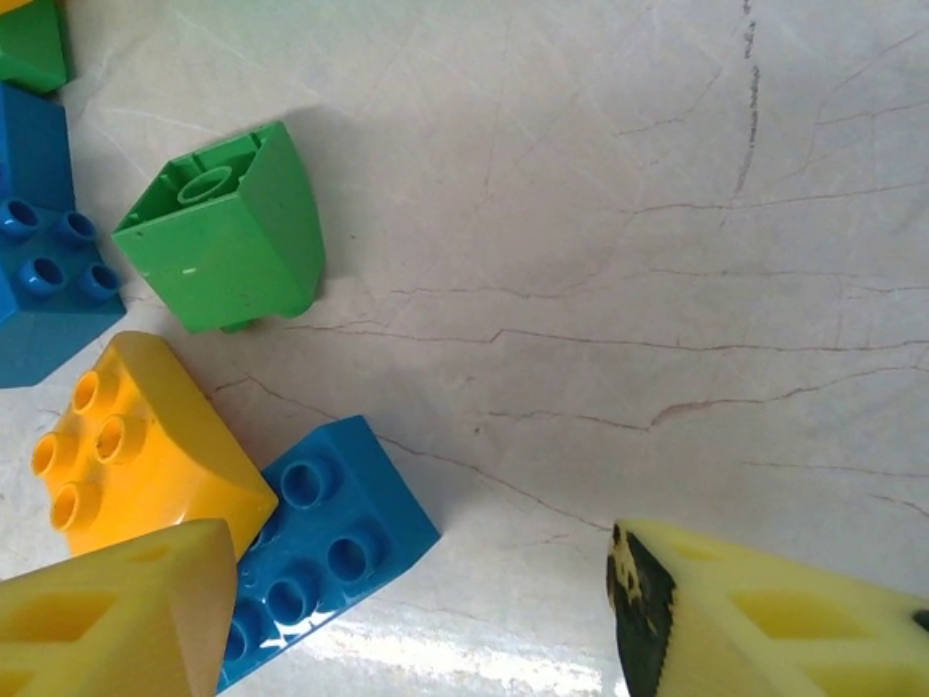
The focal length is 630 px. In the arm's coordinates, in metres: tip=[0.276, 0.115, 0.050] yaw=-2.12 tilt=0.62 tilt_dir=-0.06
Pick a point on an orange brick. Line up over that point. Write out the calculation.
Orange brick: at (146, 458)
Where the gripper would land: (479, 498)
Offset right in the picture ≈ -0.055 m
Offset up in the picture ≈ 0.011 m
Picture right, in the arm's axes = (cos(yaw), sin(yaw)) = (cos(-2.12), sin(-2.12)) = (-0.522, -0.853)
Picture up, in the arm's axes = (-sin(yaw), cos(yaw)) = (0.853, -0.522)
Move = offset right × picture right + offset up × picture up = -0.055 × (-0.522, -0.853) + 0.011 × (0.853, -0.522) = (0.038, 0.041) m
Target = tip + move = (0.276, 0.115) + (0.038, 0.041) = (0.314, 0.156) m
Length of the move = √(0.038² + 0.041²) = 0.056 m
Lined up before moving (within 0.02 m)? 0.056 ≥ 0.02, so no
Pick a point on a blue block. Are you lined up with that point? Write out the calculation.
Blue block: at (325, 545)
Where the gripper would land: (479, 498)
Offset right in the picture ≈ -0.026 m
Offset up in the picture ≈ -0.007 m
Picture right, in the arm's axes = (cos(yaw), sin(yaw)) = (cos(-2.12), sin(-2.12)) = (-0.522, -0.853)
Picture up, in the arm's axes = (-sin(yaw), cos(yaw)) = (0.853, -0.522)
Move = offset right × picture right + offset up × picture up = -0.026 × (-0.522, -0.853) + (-0.007) × (0.853, -0.522) = (0.008, 0.026) m
Target = tip + move = (0.276, 0.115) + (0.008, 0.026) = (0.284, 0.141) m
Length of the move = √(0.008² + 0.026²) = 0.027 m
Lined up (within 0.02 m)? 0.027 ≥ 0.02, so no
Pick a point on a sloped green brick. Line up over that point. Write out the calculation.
Sloped green brick: at (234, 234)
Where the gripper would land: (479, 498)
Offset right in the picture ≈ -0.041 m
Offset up in the picture ≈ 0.053 m
Picture right, in the arm's axes = (cos(yaw), sin(yaw)) = (cos(-2.12), sin(-2.12)) = (-0.522, -0.853)
Picture up, in the arm's axes = (-sin(yaw), cos(yaw)) = (0.853, -0.522)
Move = offset right × picture right + offset up × picture up = -0.041 × (-0.522, -0.853) + 0.053 × (0.853, -0.522) = (0.067, 0.007) m
Target = tip + move = (0.276, 0.115) + (0.067, 0.007) = (0.343, 0.122) m
Length of the move = √(0.067² + 0.007²) = 0.067 m
Lined up before moving (within 0.02 m)? 0.067 ≥ 0.02, so no
